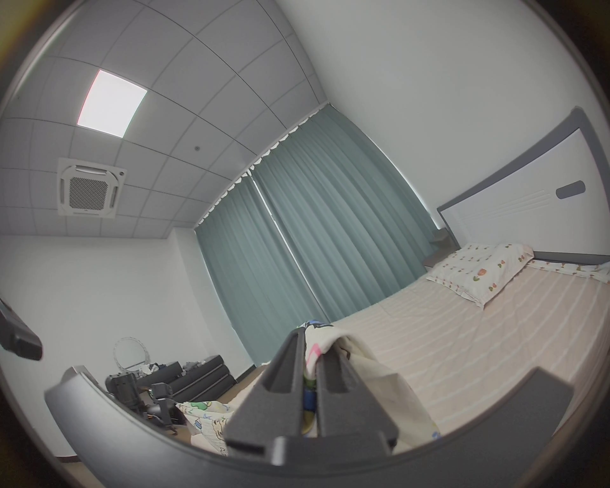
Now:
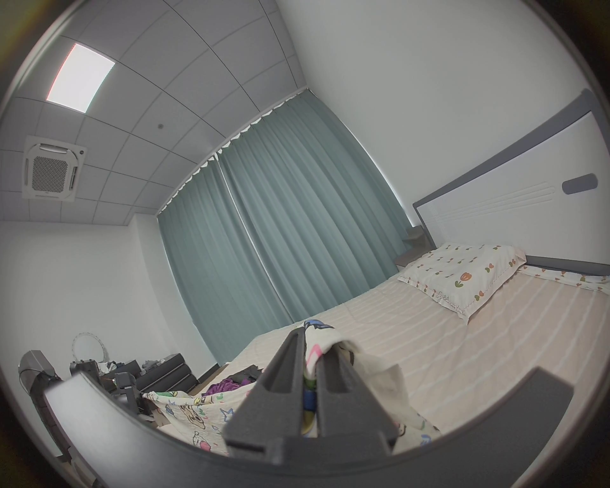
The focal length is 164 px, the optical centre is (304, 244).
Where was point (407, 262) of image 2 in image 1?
[434, 263]
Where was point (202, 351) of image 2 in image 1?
[240, 353]
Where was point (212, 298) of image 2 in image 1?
[251, 303]
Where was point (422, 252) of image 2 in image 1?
[448, 252]
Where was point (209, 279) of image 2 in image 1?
[249, 286]
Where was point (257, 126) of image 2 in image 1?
[285, 143]
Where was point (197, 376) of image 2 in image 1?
[235, 377]
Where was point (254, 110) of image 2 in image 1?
[281, 128]
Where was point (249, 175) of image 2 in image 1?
[283, 189]
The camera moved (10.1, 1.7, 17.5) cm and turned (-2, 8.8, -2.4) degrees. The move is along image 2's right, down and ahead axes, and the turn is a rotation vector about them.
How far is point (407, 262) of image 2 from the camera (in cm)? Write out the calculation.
Same point in image 1: (434, 263)
Lens distortion: too large to triangulate
Estimated depth ~ 138.4 cm
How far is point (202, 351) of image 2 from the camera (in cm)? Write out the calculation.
Same point in image 1: (240, 353)
Lens distortion: too large to triangulate
Estimated depth ~ 204.7 cm
